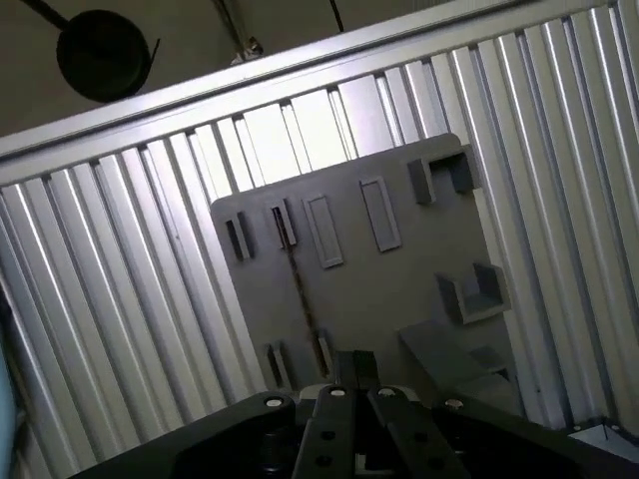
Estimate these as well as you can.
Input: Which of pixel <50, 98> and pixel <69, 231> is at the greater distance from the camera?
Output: pixel <50, 98>
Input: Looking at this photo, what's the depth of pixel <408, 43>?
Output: 31.7 cm
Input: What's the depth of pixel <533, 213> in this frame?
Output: 32.8 cm
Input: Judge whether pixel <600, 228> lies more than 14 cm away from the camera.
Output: yep
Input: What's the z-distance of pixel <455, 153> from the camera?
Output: 27.9 cm
